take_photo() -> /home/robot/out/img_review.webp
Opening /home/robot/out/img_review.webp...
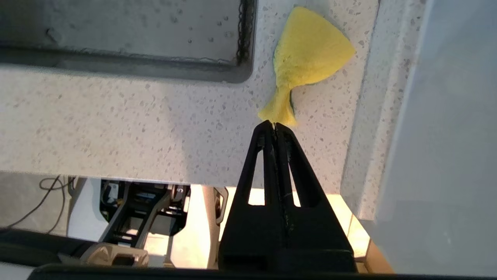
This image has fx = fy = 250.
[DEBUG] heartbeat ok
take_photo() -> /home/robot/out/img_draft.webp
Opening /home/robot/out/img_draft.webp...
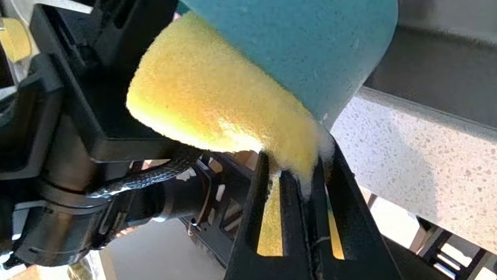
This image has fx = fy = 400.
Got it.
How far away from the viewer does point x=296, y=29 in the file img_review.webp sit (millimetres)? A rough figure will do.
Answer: 198 mm
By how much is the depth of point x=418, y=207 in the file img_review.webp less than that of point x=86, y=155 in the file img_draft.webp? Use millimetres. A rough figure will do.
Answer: 43 mm
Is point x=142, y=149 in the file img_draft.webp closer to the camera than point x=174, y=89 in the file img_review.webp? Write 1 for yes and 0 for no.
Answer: 1
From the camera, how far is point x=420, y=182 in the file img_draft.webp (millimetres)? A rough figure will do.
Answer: 366 mm
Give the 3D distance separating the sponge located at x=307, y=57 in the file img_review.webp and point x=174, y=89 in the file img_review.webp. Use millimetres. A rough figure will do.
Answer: 119 mm
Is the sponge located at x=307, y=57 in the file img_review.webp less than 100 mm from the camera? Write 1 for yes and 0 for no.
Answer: 0
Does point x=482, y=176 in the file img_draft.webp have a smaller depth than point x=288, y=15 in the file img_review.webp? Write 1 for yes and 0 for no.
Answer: 0
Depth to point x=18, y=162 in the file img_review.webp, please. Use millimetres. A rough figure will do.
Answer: 245 mm
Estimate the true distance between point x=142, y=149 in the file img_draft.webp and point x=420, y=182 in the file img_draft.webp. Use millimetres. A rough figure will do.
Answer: 274 mm
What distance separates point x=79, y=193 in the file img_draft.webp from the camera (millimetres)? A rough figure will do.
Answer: 226 mm
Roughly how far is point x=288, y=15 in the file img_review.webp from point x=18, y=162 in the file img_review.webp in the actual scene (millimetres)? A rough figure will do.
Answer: 293 mm
